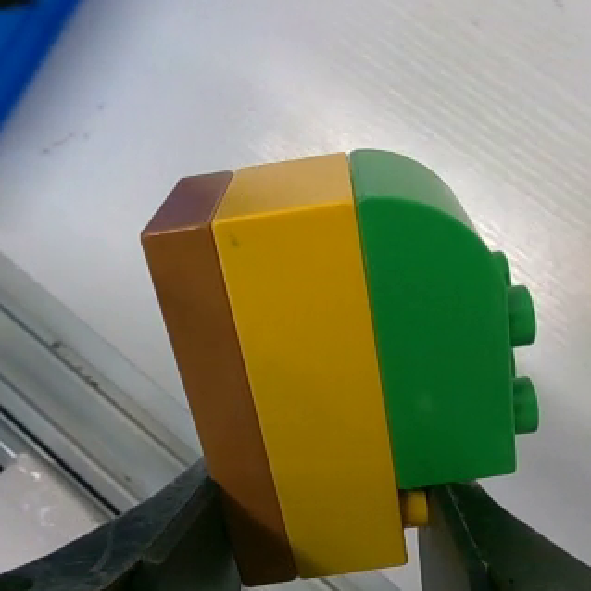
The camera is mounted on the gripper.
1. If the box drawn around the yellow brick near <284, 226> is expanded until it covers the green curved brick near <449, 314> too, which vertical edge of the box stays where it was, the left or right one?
left
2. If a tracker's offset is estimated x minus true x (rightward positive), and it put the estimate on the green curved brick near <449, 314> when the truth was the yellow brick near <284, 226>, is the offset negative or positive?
positive
